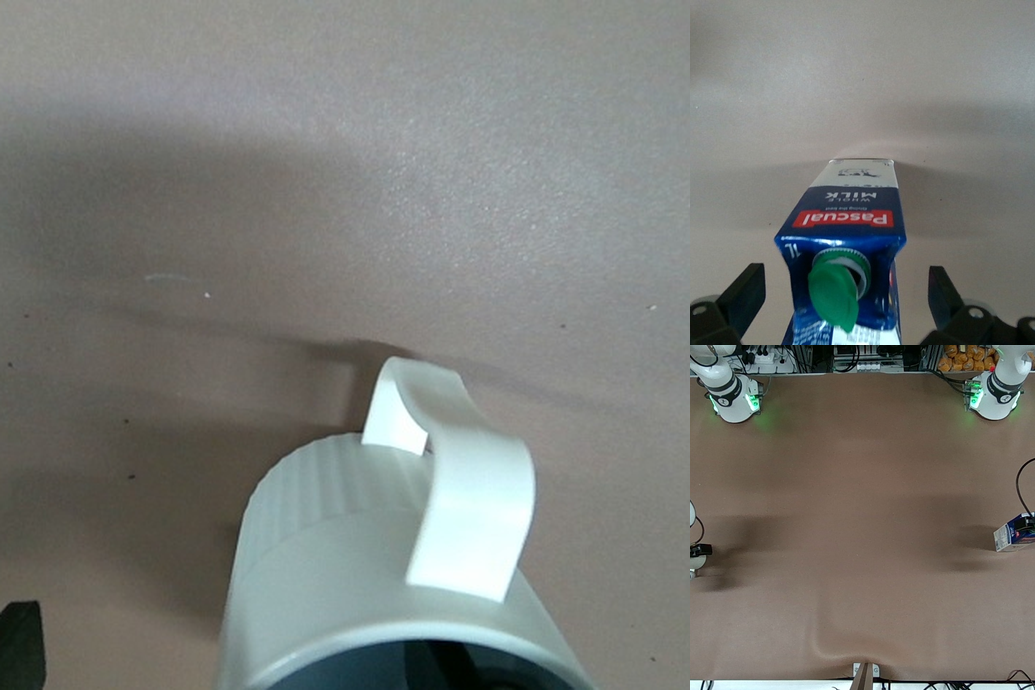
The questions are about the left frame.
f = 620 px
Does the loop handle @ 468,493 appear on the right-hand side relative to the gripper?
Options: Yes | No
Yes
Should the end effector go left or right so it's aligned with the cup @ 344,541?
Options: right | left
right
